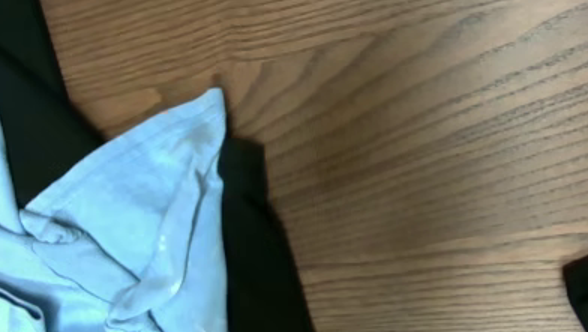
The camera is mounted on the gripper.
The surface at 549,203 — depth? Approx. 24.7 cm
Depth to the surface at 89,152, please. Approx. 30.6 cm
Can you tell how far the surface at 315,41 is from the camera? Approx. 26.9 cm
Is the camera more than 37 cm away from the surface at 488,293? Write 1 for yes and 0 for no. 0
